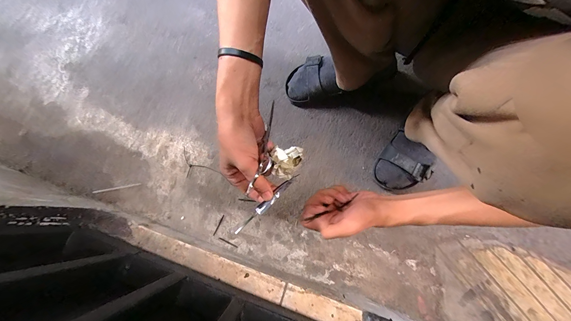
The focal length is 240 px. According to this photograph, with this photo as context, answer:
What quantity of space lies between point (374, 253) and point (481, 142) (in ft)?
1.297

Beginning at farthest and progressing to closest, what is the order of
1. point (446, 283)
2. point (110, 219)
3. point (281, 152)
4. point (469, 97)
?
point (446, 283)
point (110, 219)
point (281, 152)
point (469, 97)

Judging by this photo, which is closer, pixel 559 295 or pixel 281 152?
pixel 281 152

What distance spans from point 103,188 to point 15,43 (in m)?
0.546

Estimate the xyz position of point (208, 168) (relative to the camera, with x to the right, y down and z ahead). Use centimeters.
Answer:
(-18.1, 1.8, 57.2)

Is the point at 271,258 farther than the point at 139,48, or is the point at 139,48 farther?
the point at 139,48

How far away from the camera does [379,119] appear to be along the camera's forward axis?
0.603m

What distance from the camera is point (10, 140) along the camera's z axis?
1.972 ft

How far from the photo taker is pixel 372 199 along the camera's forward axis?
0.385m

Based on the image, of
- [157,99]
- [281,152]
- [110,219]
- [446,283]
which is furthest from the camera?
[157,99]

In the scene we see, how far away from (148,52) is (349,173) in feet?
1.999

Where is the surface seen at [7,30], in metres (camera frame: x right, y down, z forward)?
(-0.795, -0.373, 0.697)

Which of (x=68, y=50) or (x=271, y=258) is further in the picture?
(x=68, y=50)

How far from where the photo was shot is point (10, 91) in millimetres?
631

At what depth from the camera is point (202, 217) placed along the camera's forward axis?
1.755 feet

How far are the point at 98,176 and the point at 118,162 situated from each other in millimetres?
53

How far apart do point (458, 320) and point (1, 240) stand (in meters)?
0.737

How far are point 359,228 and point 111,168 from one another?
57.1 centimetres

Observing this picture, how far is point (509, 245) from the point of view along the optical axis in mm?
525

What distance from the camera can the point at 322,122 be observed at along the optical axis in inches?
23.47

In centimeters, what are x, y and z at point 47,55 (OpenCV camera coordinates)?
(-65.0, -28.8, 66.4)

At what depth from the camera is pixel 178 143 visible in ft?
1.923

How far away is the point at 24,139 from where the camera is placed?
0.602 metres
